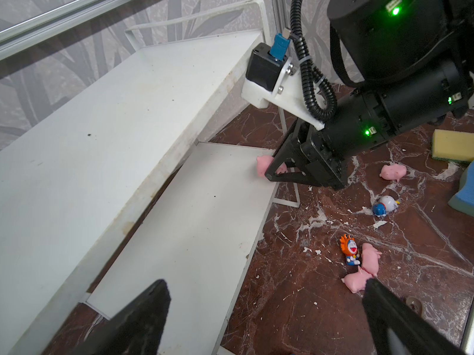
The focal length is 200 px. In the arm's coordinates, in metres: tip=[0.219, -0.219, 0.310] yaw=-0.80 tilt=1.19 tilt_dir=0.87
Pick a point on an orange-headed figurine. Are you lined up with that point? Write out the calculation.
Orange-headed figurine: at (349, 248)
Spot straight below the gripper: (309, 340)
Gap right in the image ~ 0.091 m
Gap up in the image ~ 0.119 m
Image right, in the arm's axes = (cos(yaw), sin(yaw)) = (cos(-0.80), sin(-0.80)) = (0.697, -0.717)
Image up, in the arm's axes = (-sin(yaw), cos(yaw)) = (0.717, 0.697)
Move = gap right * image right + gap up * image up = 0.091 * (0.697, -0.717) + 0.119 * (0.717, 0.697) = (0.149, 0.018) m
Target = tip + move = (0.219, -0.219) + (0.149, 0.018) = (0.368, -0.201) m
Distance to move = sqrt(0.149**2 + 0.018**2) = 0.150 m
Lined up (within 0.02 m)? 0.150 >= 0.02, so no
